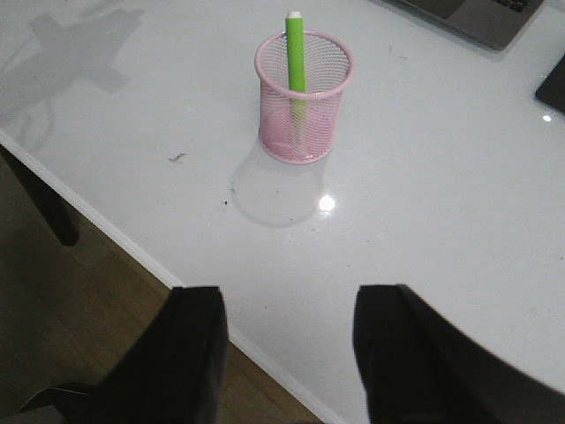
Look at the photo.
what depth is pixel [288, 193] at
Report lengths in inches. 17
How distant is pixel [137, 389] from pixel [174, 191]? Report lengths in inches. 14
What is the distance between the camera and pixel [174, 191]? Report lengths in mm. 424
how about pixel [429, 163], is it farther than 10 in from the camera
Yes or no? Yes
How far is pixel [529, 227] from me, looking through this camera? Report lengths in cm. 42
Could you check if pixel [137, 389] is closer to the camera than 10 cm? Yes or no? Yes
